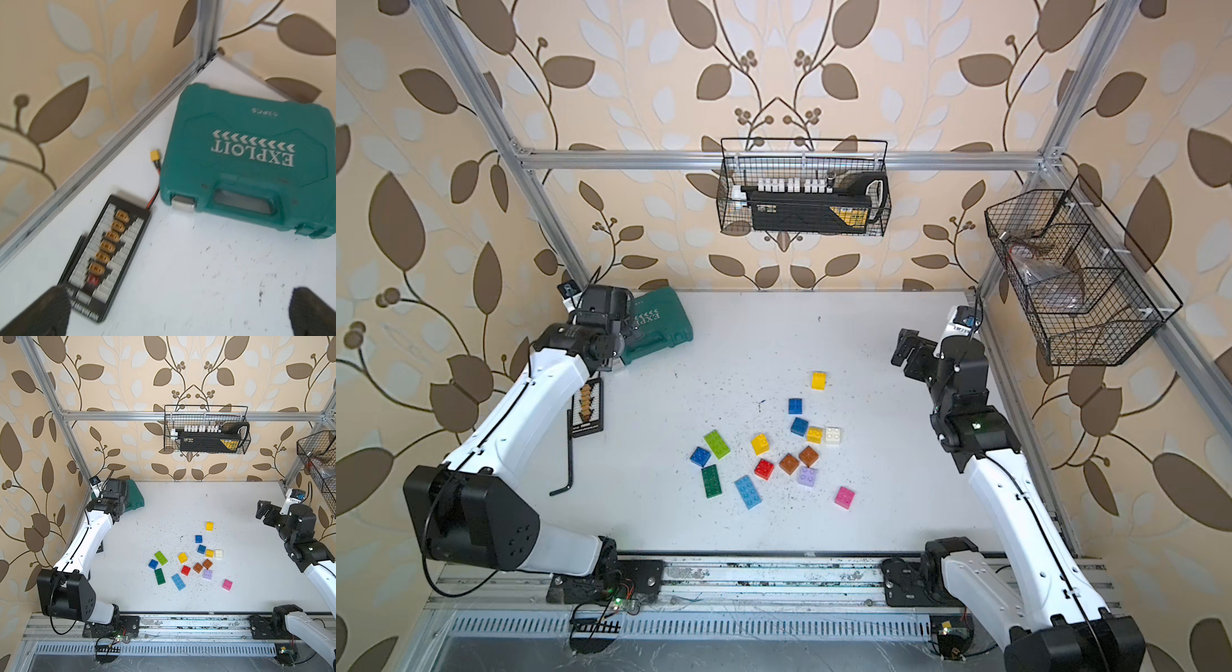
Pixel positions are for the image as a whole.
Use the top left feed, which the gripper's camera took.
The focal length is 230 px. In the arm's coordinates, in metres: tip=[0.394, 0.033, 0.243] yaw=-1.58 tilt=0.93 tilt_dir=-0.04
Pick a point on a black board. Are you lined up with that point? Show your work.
Black board: at (107, 248)
Spot straight below the gripper: (172, 294)
Error right in the picture ≈ -0.088 m
Error up in the picture ≈ 0.051 m
Picture right, in the arm's axes = (cos(yaw), sin(yaw)) = (cos(-1.58), sin(-1.58)) = (-0.009, -1.000)
Picture up, in the arm's axes = (-sin(yaw), cos(yaw)) = (1.000, -0.009)
Move = error right × picture right + error up × picture up = -0.088 × (-0.009, -1.000) + 0.051 × (1.000, -0.009) = (0.052, 0.088) m
Goal = tip + move = (0.394, 0.033) + (0.052, 0.088) = (0.446, 0.121) m
Distance to move = √(0.052² + 0.088²) = 0.102 m
Lined up (within 0.02 m)? 0.102 ≥ 0.02, so no
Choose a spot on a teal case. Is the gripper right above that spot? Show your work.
Teal case: at (250, 156)
Spot straight below the gripper: (172, 294)
Error right in the picture ≈ 0.108 m
Error up in the picture ≈ 0.163 m
Picture right, in the arm's axes = (cos(yaw), sin(yaw)) = (cos(-1.58), sin(-1.58)) = (-0.009, -1.000)
Picture up, in the arm's axes = (-sin(yaw), cos(yaw)) = (1.000, -0.009)
Move = error right × picture right + error up × picture up = 0.108 × (-0.009, -1.000) + 0.163 × (1.000, -0.009) = (0.162, -0.109) m
Goal = tip + move = (0.394, 0.033) + (0.162, -0.109) = (0.556, -0.076) m
Distance to move = √(0.162² + (-0.109)²) = 0.195 m
Lined up (within 0.02 m)? 0.195 ≥ 0.02, so no
